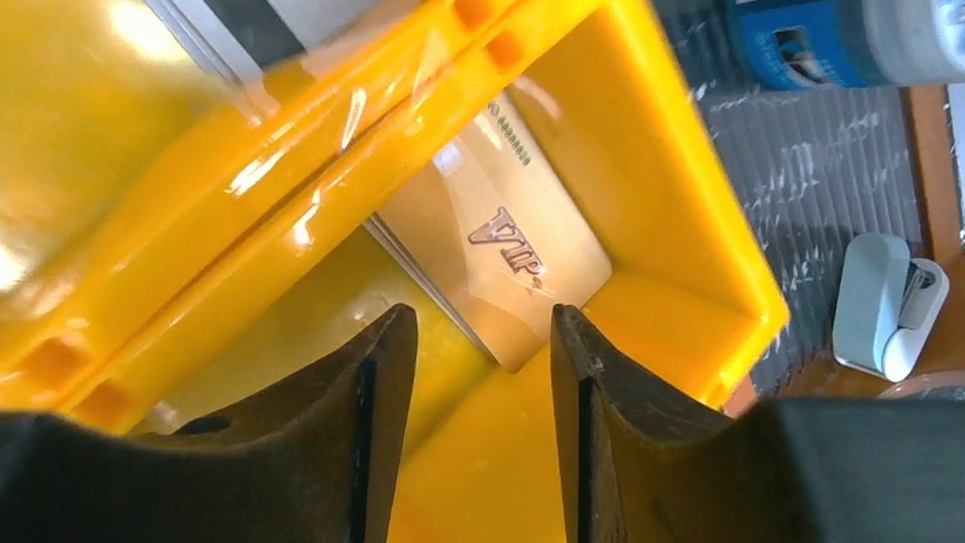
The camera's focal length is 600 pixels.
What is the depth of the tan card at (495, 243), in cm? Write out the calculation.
True size ≈ 5.6 cm
Endpoints: (437, 299), (560, 183)
Size in pixels = √((560 − 437)² + (299 − 183)²) = 169 px
Depth = focal length × true size / size in pixels = 600 × 5.6 / 169 = 19.9 cm
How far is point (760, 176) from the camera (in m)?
0.27
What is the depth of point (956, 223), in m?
0.33
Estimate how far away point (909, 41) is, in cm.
17.4
